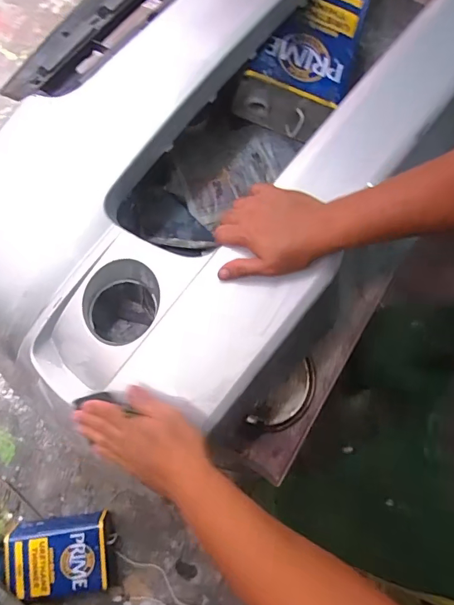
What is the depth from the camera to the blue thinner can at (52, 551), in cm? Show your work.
Edges: (3, 556), (112, 556)
Actual span across the line of sight ~ 29.0 cm
Span in pixels = 112 - 3 = 109 px
Focal length ~ 430 px
Distance from the camera = focal length * actual span / span in pixels = 430 * 29.0 / 109 = 114.4 cm
